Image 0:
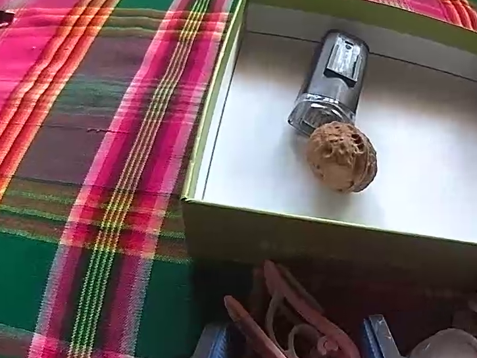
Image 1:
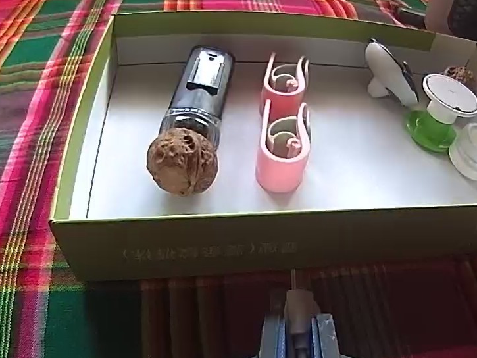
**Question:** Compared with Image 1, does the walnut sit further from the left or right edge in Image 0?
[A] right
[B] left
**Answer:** [B]

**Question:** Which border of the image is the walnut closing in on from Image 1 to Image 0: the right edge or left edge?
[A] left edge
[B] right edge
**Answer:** [B]

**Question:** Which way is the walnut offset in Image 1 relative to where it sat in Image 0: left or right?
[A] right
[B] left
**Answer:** [B]

